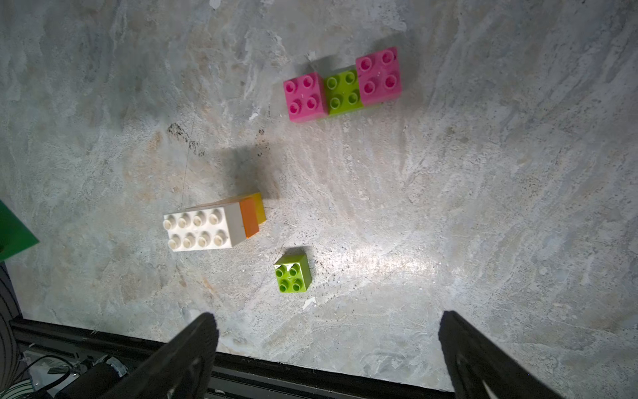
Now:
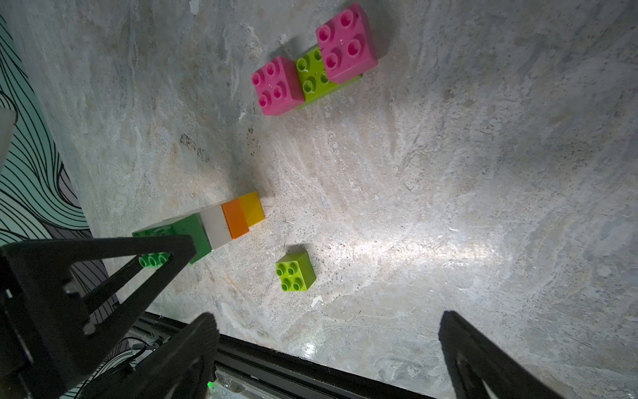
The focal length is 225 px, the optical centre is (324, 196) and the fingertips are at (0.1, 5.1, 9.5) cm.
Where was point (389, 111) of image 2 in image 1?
[402, 136]
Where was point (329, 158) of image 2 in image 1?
[342, 168]
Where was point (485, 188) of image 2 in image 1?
[470, 205]
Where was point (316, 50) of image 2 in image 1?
[348, 74]
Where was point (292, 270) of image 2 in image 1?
[294, 271]
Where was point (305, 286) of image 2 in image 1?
[304, 287]
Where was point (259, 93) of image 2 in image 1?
[289, 100]
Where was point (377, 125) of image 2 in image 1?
[390, 146]
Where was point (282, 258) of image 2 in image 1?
[279, 260]
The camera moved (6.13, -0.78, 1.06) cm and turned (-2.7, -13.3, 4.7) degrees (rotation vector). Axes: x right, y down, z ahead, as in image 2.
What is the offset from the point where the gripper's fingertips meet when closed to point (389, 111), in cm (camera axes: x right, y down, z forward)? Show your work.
Same point in image 1: (402, 136)
Lens distortion: small
Corrected for the turn = (402, 136) rotated by (2.7, 13.3, -4.7) degrees = (462, 107)
Parallax in x = 462 - 389 = 73 px
Pixels from centre = 462 - 324 = 138 px
Depth = (focal length × move right - pixels from centre × move ahead) / parallax = (225 × 6.13 - 138 × 1.06) / 73 = (1379.25 - 146.28) / 73 = 1232.97 / 73 = 16.9 cm
Right of the camera ≈ 4.9 cm
Down from the camera ≈ -5.9 cm
From the fingertips = (right, down, depth) - fingertips = (4.9, -5.9, 16.9) - (0.1, 5.1, 9.5) = (4.8, -11.0, 7.4) cm
If I closed now, would that point be between the fingertips? no
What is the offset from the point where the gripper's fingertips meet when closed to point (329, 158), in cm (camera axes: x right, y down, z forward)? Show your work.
Same point in image 1: (342, 168)
Lens distortion: small
Corrected for the turn = (342, 168) rotated by (2.7, 13.3, -4.7) degrees = (394, 152)
Parallax in x = 394 - 329 = 65 px
Pixels from centre = 394 - 324 = 70 px
Depth = (focal length × move right - pixels from centre × move ahead) / parallax = (225 × 6.13 - 70 × 1.06) / 65 = (1379.25 - 74.2) / 65 = 1305.05 / 65 = 20.1 cm
Right of the camera ≈ 0.5 cm
Down from the camera ≈ -3.2 cm
From the fingertips = (right, down, depth) - fingertips = (0.5, -3.2, 20.1) - (0.1, 5.1, 9.5) = (0.4, -8.3, 10.6) cm
If I closed now, would that point be between the fingertips? no
